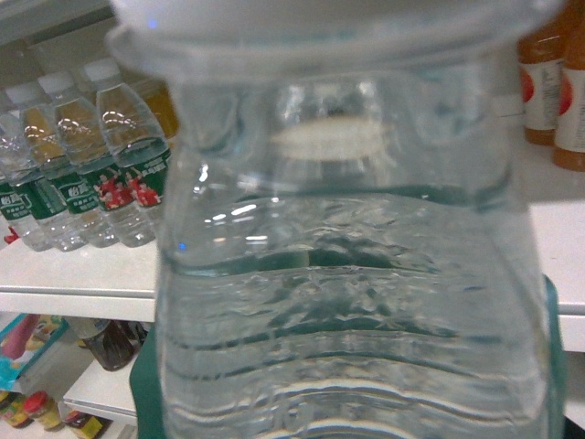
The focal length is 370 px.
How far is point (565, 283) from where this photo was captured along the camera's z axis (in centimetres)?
27.6

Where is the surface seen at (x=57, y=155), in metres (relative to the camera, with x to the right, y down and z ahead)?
(-0.304, -0.091, 0.451)

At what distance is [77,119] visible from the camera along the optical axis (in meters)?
0.42

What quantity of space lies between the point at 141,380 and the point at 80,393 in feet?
2.61

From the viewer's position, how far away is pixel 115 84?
40.4 centimetres

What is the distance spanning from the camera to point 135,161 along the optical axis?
1.351 feet

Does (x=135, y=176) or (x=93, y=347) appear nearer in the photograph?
(x=135, y=176)

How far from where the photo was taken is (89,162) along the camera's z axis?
43.3cm

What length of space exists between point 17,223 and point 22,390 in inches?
15.42

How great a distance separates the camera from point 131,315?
1.357 ft

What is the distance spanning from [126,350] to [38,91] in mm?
521

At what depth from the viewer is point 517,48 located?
16.26 inches

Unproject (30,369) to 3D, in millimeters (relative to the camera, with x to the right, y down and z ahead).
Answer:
(-532, 277, 714)

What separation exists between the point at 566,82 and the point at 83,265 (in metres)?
0.61

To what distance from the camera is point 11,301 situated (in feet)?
1.61

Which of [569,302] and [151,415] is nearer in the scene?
[151,415]

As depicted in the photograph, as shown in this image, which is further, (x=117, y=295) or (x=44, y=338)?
(x=44, y=338)

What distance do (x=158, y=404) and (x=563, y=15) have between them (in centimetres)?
50.0

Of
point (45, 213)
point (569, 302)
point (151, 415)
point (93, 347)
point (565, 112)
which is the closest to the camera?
point (151, 415)

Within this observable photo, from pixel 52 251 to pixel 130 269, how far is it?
20.3 centimetres

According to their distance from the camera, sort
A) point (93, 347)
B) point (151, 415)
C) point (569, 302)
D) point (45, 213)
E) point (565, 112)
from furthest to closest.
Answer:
point (93, 347)
point (45, 213)
point (565, 112)
point (569, 302)
point (151, 415)

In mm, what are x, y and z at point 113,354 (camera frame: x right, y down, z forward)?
(-371, 250, 721)

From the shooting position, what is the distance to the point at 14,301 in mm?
490
